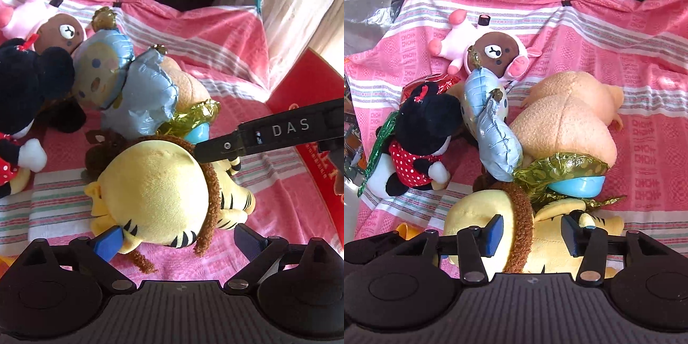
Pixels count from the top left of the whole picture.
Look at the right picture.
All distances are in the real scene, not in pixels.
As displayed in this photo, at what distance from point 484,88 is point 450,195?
188 mm

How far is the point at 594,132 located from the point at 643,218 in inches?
5.11

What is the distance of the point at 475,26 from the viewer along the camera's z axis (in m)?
0.351

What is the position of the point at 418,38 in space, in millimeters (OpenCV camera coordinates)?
(-256, -336, 374)

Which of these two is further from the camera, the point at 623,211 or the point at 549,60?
the point at 549,60

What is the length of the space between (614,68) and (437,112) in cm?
38.1

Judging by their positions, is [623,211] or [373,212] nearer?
[623,211]

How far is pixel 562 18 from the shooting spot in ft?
1.256

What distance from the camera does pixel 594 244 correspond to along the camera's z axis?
75mm

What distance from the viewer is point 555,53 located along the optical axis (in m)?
0.375

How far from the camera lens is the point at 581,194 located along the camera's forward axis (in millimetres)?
194

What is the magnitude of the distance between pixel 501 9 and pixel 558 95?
37.6 cm

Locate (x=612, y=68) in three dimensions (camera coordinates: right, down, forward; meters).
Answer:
(0.213, -0.235, 0.364)

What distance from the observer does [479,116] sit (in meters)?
0.196

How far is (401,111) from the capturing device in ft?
0.826

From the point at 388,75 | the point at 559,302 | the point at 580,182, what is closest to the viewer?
the point at 559,302

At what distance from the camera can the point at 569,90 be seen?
0.228 metres
